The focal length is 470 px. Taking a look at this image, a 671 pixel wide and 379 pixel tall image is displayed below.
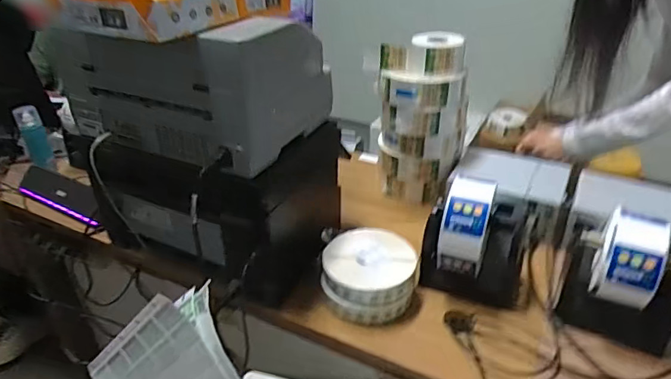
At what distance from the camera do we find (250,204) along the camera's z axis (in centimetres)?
69.6

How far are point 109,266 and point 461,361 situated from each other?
0.81m

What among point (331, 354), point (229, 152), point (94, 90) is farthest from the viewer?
point (331, 354)

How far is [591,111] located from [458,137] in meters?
0.43

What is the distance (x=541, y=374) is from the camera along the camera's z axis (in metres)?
0.68

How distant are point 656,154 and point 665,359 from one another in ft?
5.12

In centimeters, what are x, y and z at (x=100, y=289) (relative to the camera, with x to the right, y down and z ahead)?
(-54.3, 23.1, 107.0)

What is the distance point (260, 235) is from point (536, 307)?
1.538ft

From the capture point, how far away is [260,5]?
28.23 inches

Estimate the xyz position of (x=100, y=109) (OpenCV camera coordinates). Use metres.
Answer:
(-0.399, -0.135, 0.785)

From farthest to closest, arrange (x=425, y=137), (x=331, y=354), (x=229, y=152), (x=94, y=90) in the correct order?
(x=425, y=137) → (x=331, y=354) → (x=94, y=90) → (x=229, y=152)

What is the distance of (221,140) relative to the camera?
2.183ft

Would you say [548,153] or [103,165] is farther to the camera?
[548,153]

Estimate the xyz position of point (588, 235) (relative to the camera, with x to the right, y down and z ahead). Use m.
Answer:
(0.382, 0.069, 0.717)

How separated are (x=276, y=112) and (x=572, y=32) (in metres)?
0.76

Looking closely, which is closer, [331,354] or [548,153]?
[331,354]

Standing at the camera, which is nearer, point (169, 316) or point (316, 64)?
point (169, 316)

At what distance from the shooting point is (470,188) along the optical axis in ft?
2.46

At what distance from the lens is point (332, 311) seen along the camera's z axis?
2.574ft

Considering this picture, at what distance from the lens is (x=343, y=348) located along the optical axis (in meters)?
0.84

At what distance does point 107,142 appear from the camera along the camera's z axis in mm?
781

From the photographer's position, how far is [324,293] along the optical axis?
0.79 m

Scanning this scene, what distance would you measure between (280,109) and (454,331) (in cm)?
43.9
